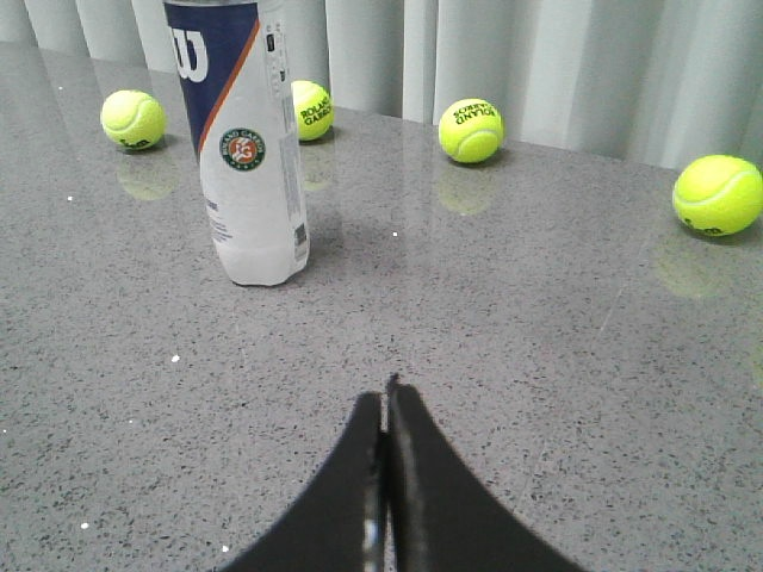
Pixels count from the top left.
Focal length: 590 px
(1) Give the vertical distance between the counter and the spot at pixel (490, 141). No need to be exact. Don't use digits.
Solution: three centimetres
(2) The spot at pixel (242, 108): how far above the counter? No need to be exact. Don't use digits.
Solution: fourteen centimetres
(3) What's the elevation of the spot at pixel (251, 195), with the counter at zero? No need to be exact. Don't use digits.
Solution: eight centimetres
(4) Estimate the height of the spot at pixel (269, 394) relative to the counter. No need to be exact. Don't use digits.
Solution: zero centimetres
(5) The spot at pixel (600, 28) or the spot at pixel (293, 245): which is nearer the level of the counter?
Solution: the spot at pixel (293, 245)
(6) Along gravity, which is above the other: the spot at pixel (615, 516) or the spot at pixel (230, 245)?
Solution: the spot at pixel (230, 245)
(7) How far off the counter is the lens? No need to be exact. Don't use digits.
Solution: twenty-seven centimetres
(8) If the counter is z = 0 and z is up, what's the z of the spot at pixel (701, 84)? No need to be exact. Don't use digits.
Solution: eight centimetres
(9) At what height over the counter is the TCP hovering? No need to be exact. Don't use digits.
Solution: seventeen centimetres
